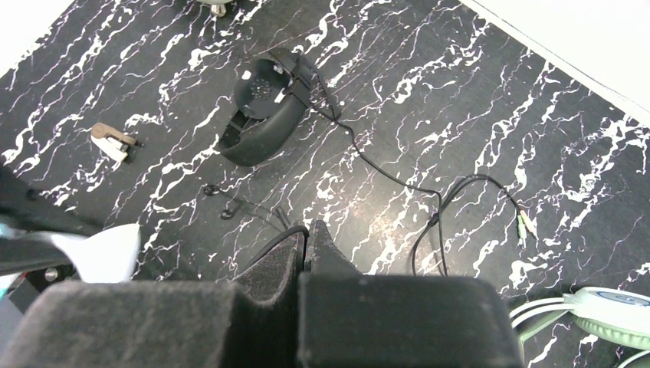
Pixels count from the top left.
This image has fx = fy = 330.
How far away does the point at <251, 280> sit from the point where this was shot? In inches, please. about 3.2 in
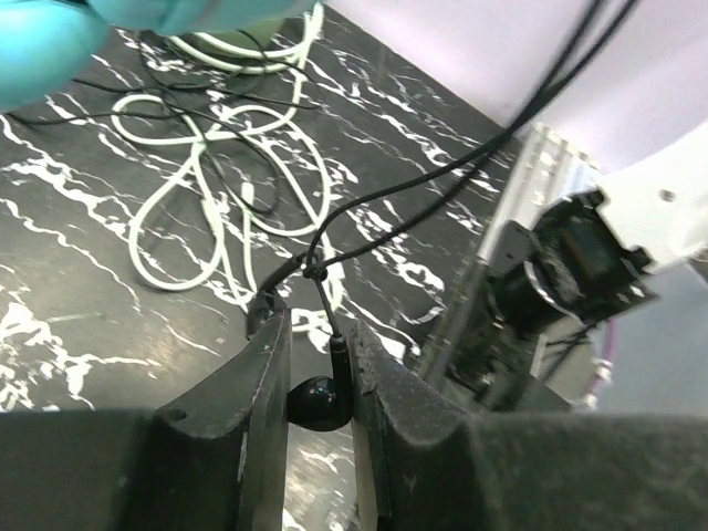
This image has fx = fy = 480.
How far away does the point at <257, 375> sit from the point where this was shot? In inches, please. about 3.8 in
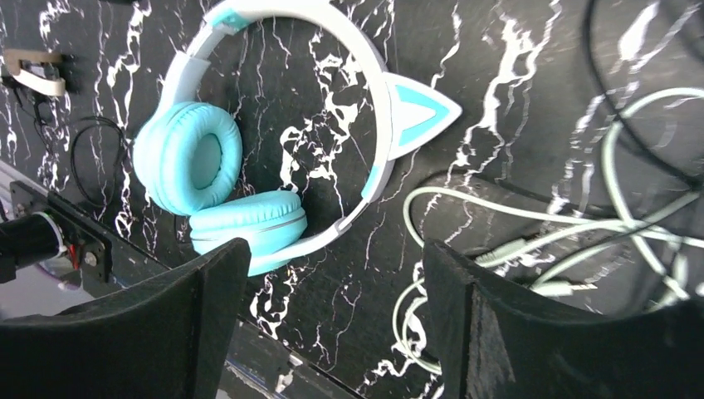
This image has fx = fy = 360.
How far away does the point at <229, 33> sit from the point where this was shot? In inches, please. about 10.6 in
